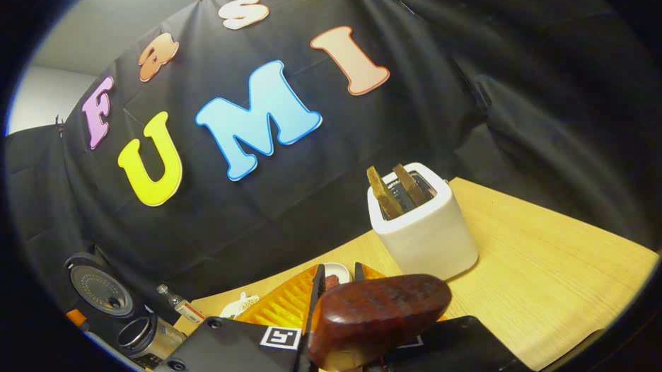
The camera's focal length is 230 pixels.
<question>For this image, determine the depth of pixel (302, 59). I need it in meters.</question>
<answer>0.626m</answer>
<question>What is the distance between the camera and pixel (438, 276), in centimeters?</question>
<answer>29.9cm</answer>
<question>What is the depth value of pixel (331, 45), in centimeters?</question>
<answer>62.3cm</answer>
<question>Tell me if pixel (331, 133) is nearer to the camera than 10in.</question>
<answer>No</answer>
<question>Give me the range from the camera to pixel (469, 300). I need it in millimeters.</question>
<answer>238mm</answer>
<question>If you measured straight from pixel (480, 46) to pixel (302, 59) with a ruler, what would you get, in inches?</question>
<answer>22.9in</answer>
